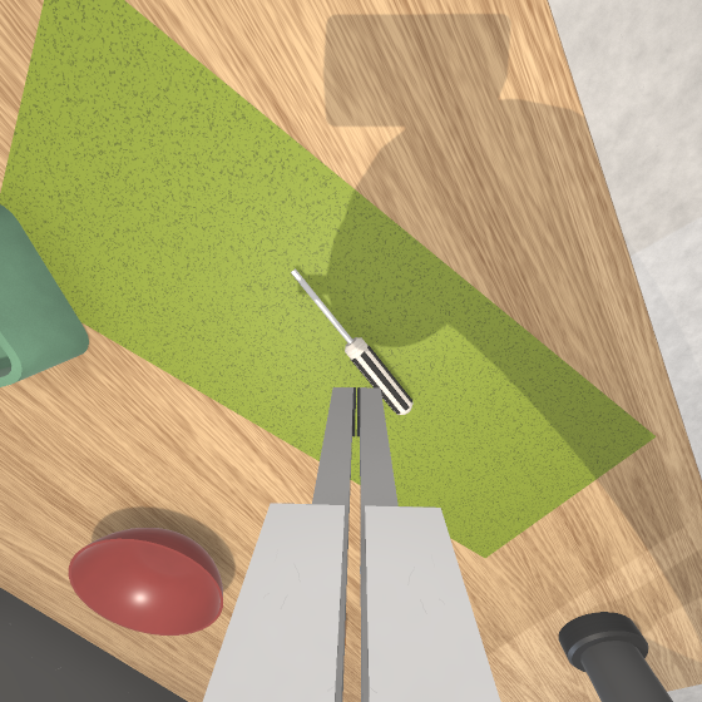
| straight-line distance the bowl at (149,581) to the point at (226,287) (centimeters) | 37.2 |
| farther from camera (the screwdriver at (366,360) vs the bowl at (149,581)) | bowl |
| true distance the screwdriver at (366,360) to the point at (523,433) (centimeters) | 16.1 |
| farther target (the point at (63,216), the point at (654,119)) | point at (654,119) |
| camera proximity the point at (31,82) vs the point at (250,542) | point at (31,82) |
